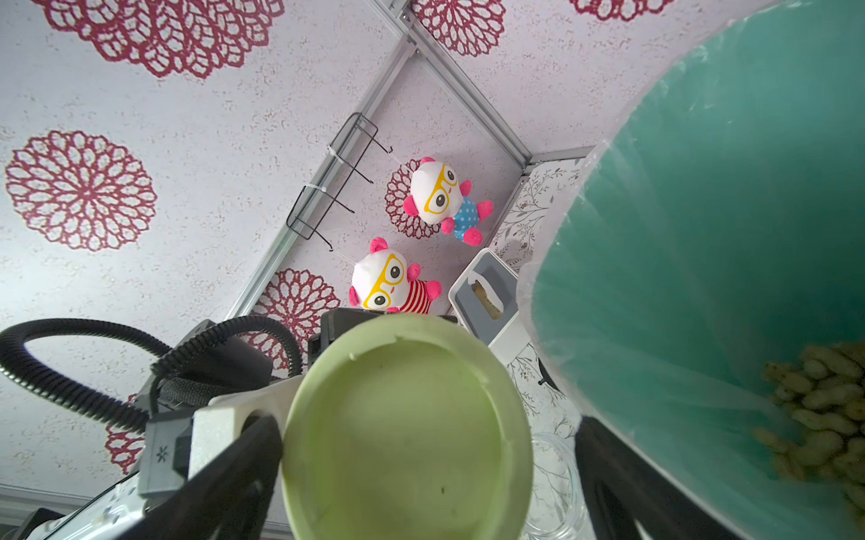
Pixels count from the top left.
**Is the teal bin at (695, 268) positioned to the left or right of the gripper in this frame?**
right

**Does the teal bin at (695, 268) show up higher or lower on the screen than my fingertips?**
higher

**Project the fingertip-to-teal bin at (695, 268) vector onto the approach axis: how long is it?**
roughly 0.13 m

